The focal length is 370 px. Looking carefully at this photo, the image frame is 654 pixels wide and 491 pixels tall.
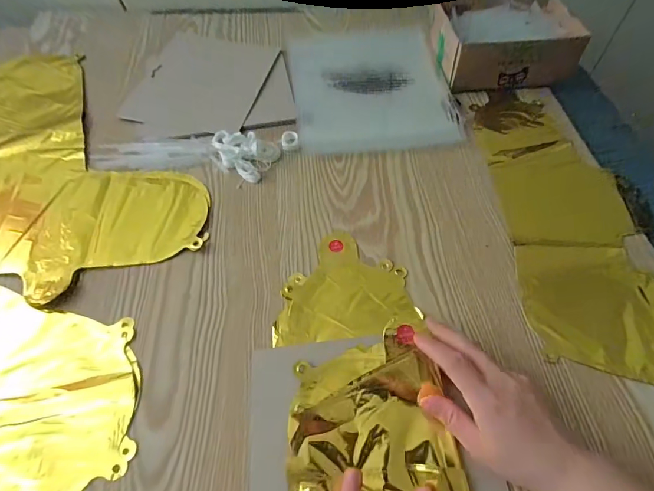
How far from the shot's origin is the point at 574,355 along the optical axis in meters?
0.32

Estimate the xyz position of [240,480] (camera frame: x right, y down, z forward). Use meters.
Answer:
(-0.064, 0.178, 0.291)

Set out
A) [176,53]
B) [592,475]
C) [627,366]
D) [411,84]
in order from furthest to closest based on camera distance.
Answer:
[176,53] > [411,84] > [627,366] > [592,475]

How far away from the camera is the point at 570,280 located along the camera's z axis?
0.35 m

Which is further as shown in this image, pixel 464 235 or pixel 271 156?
pixel 271 156

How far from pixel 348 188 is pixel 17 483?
377 millimetres

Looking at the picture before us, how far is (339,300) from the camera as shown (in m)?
0.36

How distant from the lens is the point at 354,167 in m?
0.45

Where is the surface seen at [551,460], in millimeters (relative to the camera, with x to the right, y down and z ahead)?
(153, 146, 238)

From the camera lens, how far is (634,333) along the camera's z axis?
32.1 centimetres

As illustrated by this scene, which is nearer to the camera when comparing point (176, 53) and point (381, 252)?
point (381, 252)

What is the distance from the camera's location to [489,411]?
0.836 ft

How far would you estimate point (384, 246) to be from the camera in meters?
0.39

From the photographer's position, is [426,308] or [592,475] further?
[426,308]

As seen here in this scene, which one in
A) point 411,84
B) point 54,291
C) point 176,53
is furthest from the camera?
point 176,53

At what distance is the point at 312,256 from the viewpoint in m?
0.39

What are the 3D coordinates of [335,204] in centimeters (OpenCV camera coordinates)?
(1.2, -4.7, 42.7)

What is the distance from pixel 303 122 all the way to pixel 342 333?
0.928 feet

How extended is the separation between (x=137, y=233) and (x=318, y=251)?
0.634ft

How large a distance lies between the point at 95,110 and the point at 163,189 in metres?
0.18

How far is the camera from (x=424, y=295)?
0.36 m

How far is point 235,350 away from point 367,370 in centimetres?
12.0

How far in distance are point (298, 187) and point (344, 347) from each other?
0.656ft
